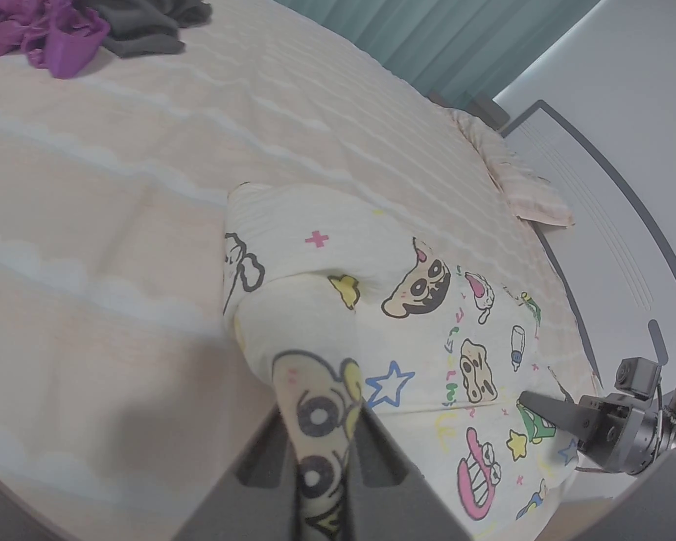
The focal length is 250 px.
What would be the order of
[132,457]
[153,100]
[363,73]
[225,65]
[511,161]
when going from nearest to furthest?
[132,457]
[153,100]
[225,65]
[363,73]
[511,161]

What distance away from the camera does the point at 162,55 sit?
0.559ft

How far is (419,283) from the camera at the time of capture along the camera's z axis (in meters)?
0.130

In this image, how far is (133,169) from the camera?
113 mm

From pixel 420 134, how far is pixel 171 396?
61.2 centimetres

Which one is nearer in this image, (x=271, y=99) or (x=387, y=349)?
(x=387, y=349)

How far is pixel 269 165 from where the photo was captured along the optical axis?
18.0cm

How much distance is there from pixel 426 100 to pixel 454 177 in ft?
2.530

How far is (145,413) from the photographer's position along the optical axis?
2.95 inches

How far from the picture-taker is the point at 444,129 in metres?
0.772

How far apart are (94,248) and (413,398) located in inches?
6.56

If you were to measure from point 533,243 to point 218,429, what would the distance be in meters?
0.986

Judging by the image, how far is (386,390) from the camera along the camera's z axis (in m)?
0.108

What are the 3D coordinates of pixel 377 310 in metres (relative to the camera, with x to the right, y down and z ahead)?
(0.019, 0.019, 0.117)

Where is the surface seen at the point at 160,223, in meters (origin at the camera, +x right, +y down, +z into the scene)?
(-0.092, -0.024, 0.112)

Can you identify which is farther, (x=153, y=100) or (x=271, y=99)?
(x=271, y=99)

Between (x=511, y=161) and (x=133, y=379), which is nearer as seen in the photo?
(x=133, y=379)

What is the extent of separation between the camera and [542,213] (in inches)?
31.49

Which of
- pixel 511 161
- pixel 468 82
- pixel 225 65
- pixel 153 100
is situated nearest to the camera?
pixel 153 100

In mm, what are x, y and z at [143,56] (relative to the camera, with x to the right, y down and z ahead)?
(-189, -211, 155)

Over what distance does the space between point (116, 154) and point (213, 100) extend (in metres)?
0.109

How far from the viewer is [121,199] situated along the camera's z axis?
10.3 cm
